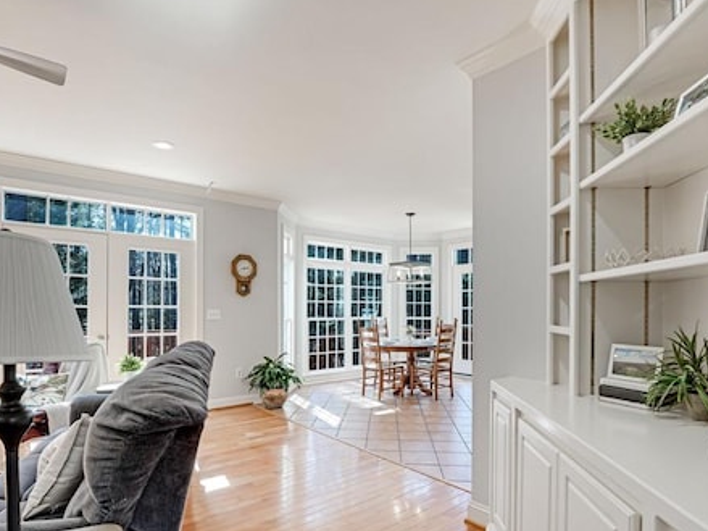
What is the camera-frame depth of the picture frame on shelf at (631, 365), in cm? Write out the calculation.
Opposite edges: (608, 362), (660, 362)
True size across the view ≈ 19.5 cm
Apparent size = 660 - 608 = 52 px
Focal length ≈ 420 px
Depth = focal length × true size / apparent size = 420 × 19.5 / 52 = 157.5 cm
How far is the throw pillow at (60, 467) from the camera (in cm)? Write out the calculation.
Opposite edges: (83, 414), (47, 517)
True size across the view ≈ 34.5 cm
Apparent size = √((83 - 47)² + (517 - 414)²) = 109 px
Depth = focal length × true size / apparent size = 420 × 34.5 / 109 = 132.9 cm
